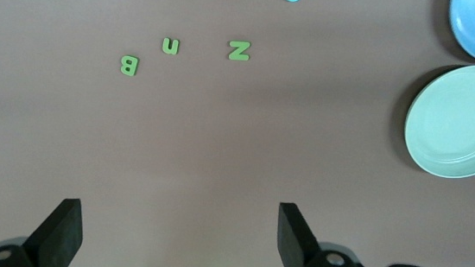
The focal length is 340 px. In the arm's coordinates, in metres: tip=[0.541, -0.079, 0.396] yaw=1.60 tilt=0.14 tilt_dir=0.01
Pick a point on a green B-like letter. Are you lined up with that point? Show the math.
Green B-like letter: at (128, 61)
Going straight down, the gripper lands at: (195, 74)
Offset right in the image ~ -0.108 m
Offset up in the image ~ 0.024 m
Image right, in the arm's axes = (cos(yaw), sin(yaw)) = (cos(1.60), sin(1.60)) = (-0.029, 1.000)
Image up, in the arm's axes = (-sin(yaw), cos(yaw)) = (-1.000, -0.029)
Move = offset right * image right + offset up * image up = -0.108 * (-0.029, 1.000) + 0.024 * (-1.000, -0.029) = (-0.021, -0.109) m
Target = tip + move = (0.541, -0.079) + (-0.021, -0.109) = (0.520, -0.188) m
Length of the move = sqrt((-0.021)**2 + (-0.109)**2) = 0.111 m
Lined up (within 0.02 m)? 0.111 >= 0.02, so no
